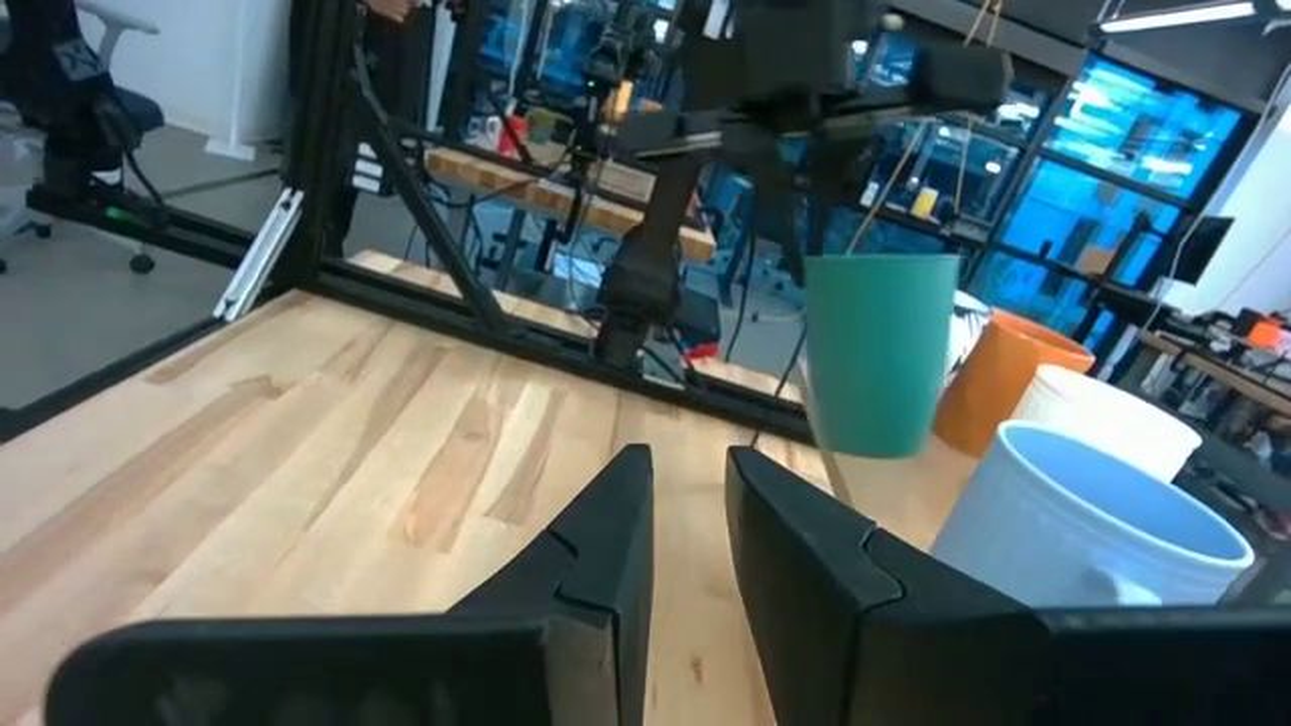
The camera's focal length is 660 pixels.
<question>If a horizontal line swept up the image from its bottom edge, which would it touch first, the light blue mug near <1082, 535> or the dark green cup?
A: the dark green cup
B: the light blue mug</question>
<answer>B</answer>
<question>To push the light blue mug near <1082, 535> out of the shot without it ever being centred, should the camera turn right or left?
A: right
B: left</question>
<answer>B</answer>
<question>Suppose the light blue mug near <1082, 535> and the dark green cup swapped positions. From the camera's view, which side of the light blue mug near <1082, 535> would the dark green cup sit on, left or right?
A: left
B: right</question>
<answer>B</answer>
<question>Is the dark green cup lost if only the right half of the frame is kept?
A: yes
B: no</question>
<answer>B</answer>
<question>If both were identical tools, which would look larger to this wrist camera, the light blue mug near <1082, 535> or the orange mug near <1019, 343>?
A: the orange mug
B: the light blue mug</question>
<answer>B</answer>
